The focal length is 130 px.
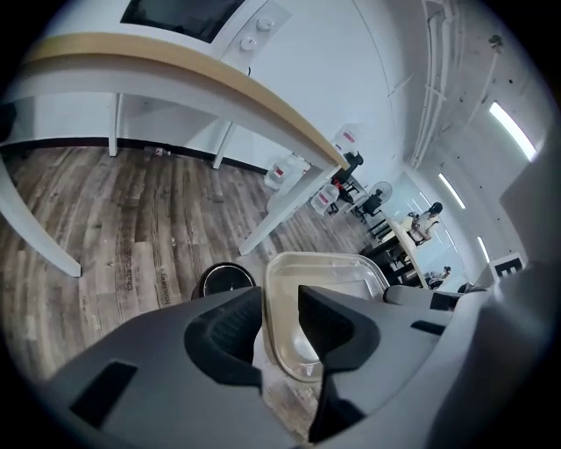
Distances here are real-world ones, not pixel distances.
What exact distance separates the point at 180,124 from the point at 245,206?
94.2 cm

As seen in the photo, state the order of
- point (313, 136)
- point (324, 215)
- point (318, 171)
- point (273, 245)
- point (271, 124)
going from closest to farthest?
point (271, 124) → point (313, 136) → point (318, 171) → point (273, 245) → point (324, 215)

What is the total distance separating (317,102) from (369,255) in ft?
5.853

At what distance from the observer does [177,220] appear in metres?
0.716

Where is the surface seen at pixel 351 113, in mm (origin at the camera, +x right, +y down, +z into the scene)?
(1015, -1568, 1456)

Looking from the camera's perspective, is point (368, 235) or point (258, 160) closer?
point (258, 160)

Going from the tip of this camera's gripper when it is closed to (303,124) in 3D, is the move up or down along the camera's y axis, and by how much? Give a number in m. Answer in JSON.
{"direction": "up", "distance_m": 0.242}

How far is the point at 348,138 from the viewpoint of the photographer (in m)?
1.641

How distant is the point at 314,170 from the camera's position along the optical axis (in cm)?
45.7

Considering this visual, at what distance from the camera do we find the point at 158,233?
59.5 centimetres

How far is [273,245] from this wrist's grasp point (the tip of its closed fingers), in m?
1.007

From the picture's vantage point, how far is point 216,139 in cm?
110.1

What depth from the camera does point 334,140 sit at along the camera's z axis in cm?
177.5

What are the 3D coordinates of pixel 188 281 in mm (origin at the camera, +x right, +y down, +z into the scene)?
(-477, 307, 577)

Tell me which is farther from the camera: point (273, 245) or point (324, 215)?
point (324, 215)

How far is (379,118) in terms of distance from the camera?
1703 millimetres

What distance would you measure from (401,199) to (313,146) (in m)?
6.193

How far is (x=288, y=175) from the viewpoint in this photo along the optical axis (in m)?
1.609

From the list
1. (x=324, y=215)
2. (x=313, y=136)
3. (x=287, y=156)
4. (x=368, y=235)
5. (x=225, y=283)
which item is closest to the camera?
(x=313, y=136)

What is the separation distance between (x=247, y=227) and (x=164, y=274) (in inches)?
25.95

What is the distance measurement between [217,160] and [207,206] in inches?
21.54

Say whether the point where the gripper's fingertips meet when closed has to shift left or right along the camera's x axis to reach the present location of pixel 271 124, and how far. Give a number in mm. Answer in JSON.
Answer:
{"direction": "left", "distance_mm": 26}

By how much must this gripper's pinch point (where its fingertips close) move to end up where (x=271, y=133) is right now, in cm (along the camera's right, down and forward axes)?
(-2.8, -23.2, 12.8)

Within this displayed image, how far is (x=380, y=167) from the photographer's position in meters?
3.463

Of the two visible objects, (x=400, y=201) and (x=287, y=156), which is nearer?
(x=287, y=156)

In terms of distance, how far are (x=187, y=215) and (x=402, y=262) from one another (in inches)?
242.98

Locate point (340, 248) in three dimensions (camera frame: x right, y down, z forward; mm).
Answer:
(910, 396, 1919)
